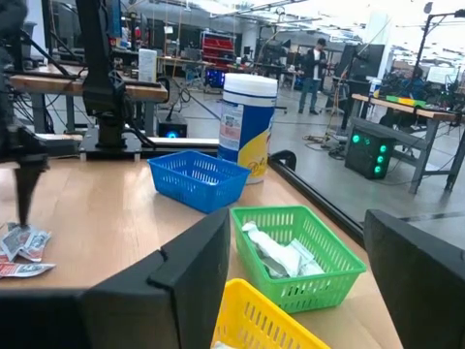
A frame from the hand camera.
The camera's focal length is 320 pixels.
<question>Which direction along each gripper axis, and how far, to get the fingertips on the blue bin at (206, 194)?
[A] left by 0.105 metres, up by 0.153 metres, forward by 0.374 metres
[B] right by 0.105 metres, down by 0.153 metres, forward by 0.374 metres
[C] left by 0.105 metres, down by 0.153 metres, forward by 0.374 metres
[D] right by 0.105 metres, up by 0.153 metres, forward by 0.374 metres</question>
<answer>[C]</answer>
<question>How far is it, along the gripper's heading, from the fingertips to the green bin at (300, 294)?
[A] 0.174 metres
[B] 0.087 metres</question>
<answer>[A]</answer>
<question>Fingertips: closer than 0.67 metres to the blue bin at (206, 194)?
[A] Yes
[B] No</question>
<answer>[A]</answer>
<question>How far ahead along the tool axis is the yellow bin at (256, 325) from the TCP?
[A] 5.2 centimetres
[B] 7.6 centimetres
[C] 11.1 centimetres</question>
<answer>[C]</answer>
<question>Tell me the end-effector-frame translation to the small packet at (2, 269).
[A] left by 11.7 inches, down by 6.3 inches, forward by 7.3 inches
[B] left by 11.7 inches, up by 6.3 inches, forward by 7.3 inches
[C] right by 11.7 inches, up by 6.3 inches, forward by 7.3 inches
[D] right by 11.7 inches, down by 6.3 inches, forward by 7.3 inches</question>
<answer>[A]</answer>
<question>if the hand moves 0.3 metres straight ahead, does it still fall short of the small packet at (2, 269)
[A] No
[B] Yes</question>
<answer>[A]</answer>
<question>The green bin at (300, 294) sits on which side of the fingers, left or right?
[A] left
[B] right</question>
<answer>[B]</answer>
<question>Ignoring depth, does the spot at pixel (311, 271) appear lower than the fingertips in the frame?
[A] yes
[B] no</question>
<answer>[A]</answer>
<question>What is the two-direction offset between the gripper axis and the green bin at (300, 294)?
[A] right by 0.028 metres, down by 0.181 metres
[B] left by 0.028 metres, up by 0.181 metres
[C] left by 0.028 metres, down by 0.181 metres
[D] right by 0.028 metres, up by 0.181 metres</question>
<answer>[A]</answer>
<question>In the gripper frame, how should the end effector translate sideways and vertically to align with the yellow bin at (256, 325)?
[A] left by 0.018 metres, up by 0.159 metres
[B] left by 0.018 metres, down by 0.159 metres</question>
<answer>[B]</answer>
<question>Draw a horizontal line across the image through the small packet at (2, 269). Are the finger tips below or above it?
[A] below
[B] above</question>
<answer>[B]</answer>
